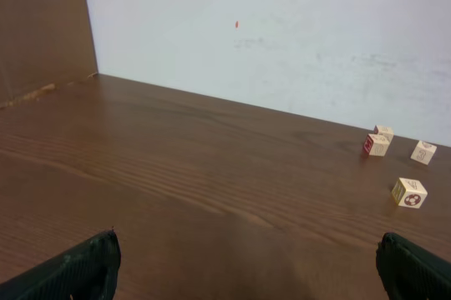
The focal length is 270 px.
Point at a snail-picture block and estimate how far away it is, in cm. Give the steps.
Location: (409, 192)
Opposite edges: (407, 206), (412, 179)
Apparent span = √((412 − 407)² + (206 − 179)²) = 27 px
Actual span ≈ 3.8 cm
Distance from the camera = focal length × actual span / apparent span = 270 × 3.8 / 27 = 38.0 cm
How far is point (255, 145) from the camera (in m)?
0.484
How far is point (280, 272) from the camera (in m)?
0.276
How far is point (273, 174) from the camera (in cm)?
41.7
